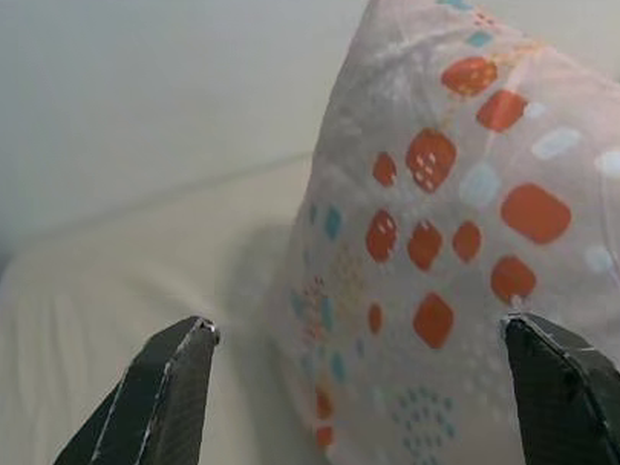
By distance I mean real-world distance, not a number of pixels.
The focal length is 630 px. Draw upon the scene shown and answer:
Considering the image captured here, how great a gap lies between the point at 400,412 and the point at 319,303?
0.14 m

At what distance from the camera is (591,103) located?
1.051 feet

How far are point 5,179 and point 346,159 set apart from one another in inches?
22.65

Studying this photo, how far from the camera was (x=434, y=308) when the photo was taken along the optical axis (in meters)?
0.36

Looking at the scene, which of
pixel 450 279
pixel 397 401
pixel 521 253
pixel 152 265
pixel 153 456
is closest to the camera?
pixel 153 456

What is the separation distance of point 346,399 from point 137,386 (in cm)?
39.9

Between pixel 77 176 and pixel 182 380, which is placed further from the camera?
pixel 77 176

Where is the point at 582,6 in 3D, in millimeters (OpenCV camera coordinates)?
(405, -336, 940)

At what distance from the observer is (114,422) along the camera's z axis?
0.254ft

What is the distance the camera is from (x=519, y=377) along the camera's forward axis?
0.11m

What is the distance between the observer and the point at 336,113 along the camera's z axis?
1.614ft

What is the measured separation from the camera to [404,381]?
15.18 inches

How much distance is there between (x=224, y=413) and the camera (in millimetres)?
595

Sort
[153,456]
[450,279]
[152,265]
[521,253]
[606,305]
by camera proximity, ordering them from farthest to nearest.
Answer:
[152,265] > [450,279] > [521,253] > [606,305] > [153,456]

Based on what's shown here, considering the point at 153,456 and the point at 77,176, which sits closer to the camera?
the point at 153,456

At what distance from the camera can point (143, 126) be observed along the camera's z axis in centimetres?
85.4

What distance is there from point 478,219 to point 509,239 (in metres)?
0.02

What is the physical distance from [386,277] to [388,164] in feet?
0.25

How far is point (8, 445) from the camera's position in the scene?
0.60 metres

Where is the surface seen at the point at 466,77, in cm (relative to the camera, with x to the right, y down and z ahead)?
(9.3, -9.3, 37.9)

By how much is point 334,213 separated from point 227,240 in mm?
365

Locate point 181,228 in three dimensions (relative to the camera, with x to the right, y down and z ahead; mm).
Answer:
(-177, -4, 853)

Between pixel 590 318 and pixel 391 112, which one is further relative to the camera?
pixel 391 112
